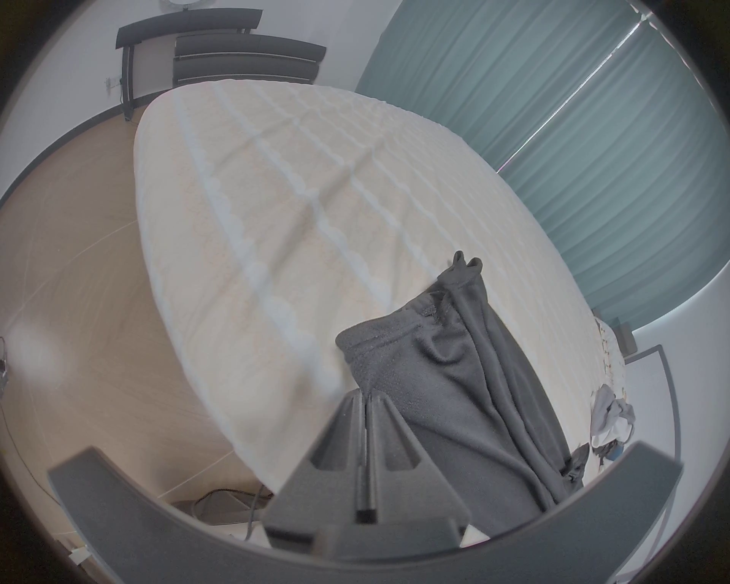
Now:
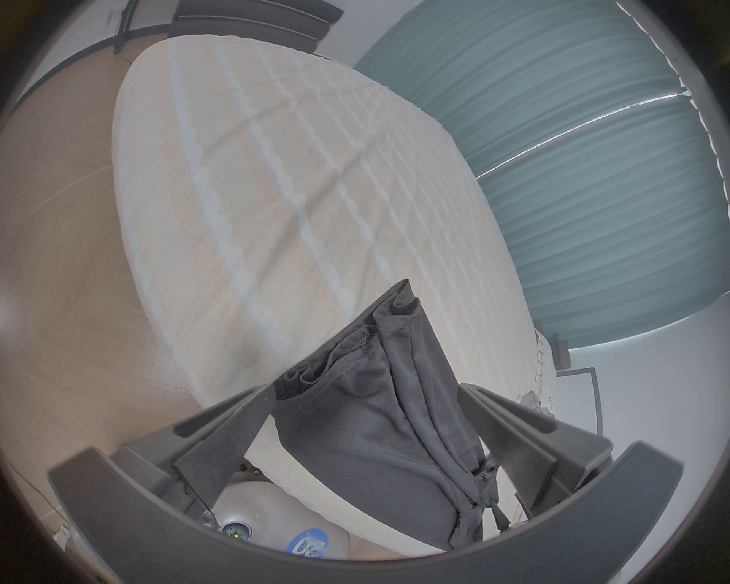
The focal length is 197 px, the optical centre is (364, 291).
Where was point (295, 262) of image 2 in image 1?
[314, 251]
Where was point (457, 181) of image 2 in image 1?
[478, 174]
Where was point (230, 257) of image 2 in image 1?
[241, 250]
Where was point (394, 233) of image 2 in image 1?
[422, 220]
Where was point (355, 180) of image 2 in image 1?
[370, 175]
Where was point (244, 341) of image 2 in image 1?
[256, 338]
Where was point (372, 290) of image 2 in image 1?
[409, 277]
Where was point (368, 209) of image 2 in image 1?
[389, 199]
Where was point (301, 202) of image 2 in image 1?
[315, 196]
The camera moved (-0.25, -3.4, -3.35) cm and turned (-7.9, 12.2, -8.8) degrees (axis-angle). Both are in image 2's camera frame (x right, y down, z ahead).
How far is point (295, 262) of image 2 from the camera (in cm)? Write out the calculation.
In image 1: (314, 251)
Lens distortion: small
With the camera's turn undone = (314, 251) rotated by (7.9, -12.2, 8.8) degrees = (273, 205)
Disparity in y = 205 - 262 = -57 px
Pixels from centre = 205 - 291 = -86 px
Depth = (focal length · move down - pixels from centre · move ahead) / disparity = (197 · (-3.4) - (-86) · (-3.35)) / (-57) = (-669.8 - 288.1) / (-57) = -957.9 / (-57) = 16.8 cm
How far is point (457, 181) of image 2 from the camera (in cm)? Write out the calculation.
In image 1: (478, 174)
Lens distortion: too large to triangulate
Depth ≈ 64.1 cm
